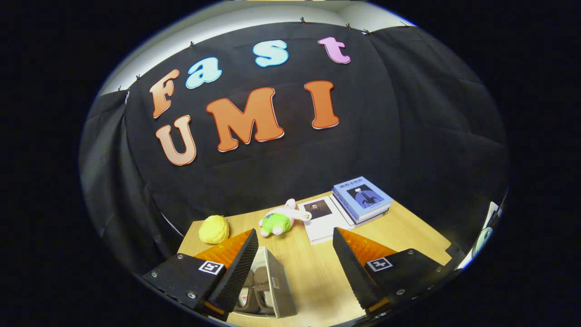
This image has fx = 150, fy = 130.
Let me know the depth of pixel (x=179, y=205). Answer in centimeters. About 78.7 cm
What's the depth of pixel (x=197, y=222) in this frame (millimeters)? About 767 mm
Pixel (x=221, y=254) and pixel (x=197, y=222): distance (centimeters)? About 95.0 cm
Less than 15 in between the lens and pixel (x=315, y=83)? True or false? False
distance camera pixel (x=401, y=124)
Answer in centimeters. About 77.5 cm
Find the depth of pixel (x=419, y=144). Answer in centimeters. About 69.8 cm
